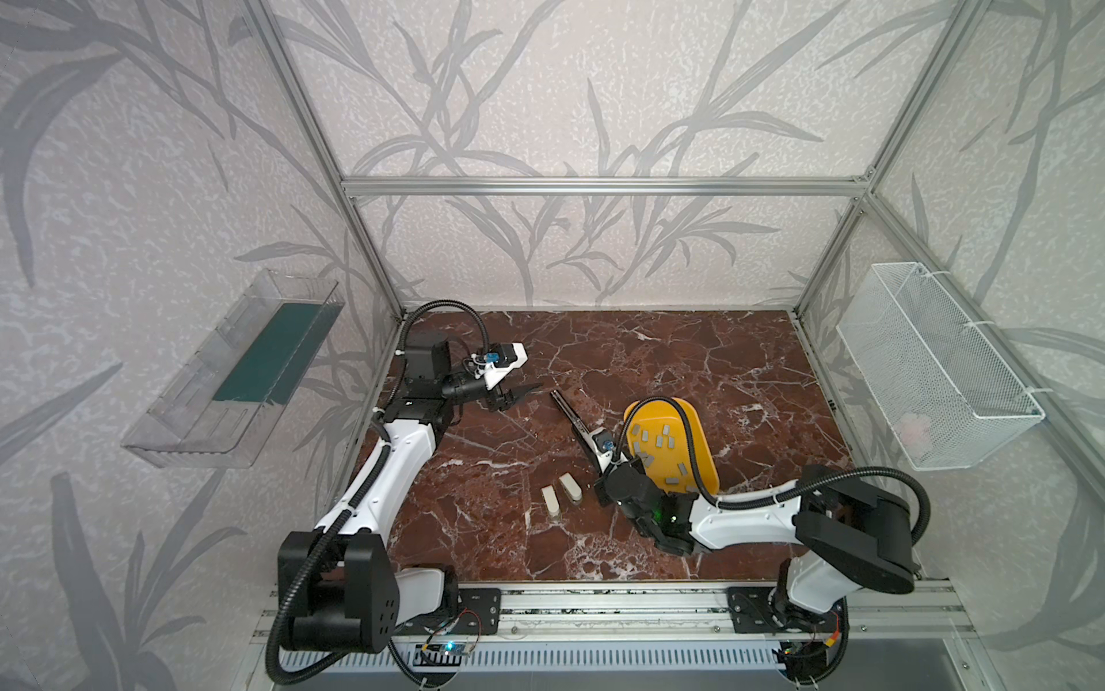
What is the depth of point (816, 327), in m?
1.232
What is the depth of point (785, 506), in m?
0.497
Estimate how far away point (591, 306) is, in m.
1.270
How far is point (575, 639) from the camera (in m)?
0.729
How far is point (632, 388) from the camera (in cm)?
106.5
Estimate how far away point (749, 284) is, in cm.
122.6
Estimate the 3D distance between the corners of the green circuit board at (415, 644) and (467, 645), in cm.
8.4
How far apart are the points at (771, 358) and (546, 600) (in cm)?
80.1
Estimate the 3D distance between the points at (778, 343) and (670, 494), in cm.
67.1
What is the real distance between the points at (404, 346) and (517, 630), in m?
0.533
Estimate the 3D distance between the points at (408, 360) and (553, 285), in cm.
65.4
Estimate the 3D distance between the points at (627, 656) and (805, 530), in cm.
44.9
